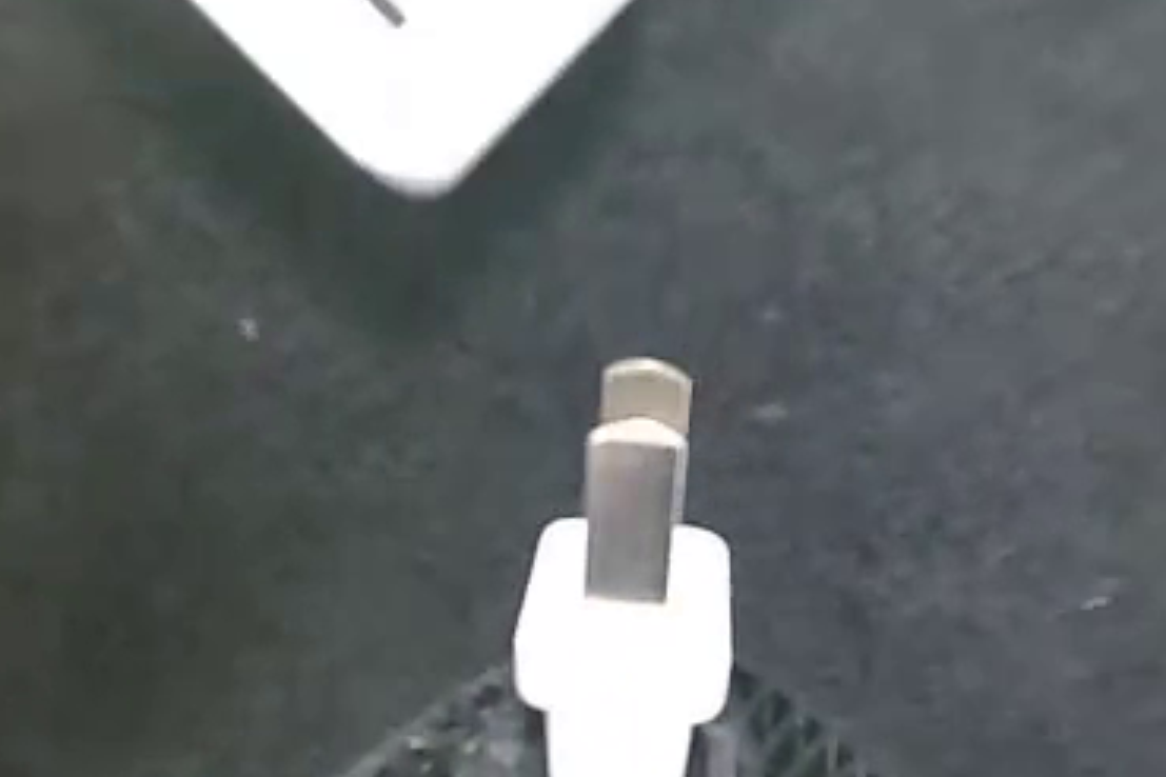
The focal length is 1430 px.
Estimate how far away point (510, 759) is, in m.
0.11
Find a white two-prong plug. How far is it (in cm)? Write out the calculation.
Pixel: (624, 630)
Edges: (519, 686), (728, 686)
Span in pixels = 728 - 519 = 209 px
True span ≈ 1.7 cm
Depth = focal length × true span / span in pixels = 1430 × 1.7 / 209 = 11.6 cm
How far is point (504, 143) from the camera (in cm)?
12.4
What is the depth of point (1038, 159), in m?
0.13
